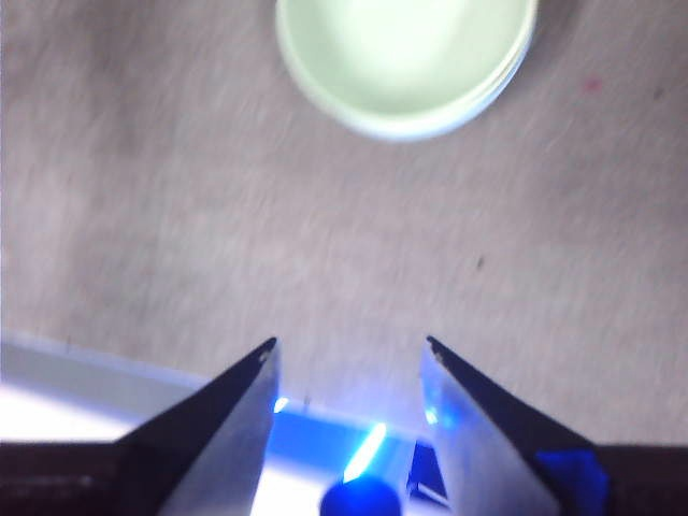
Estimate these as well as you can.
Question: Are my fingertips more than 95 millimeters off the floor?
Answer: yes

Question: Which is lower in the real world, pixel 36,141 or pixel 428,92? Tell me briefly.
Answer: Of pixel 36,141 and pixel 428,92, pixel 36,141 is lower.

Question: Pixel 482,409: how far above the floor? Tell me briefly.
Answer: Relative to the floor, the height of pixel 482,409 is 254 millimeters.

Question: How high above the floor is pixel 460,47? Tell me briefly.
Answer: Measured up from the floor, pixel 460,47 is at 15 millimeters.

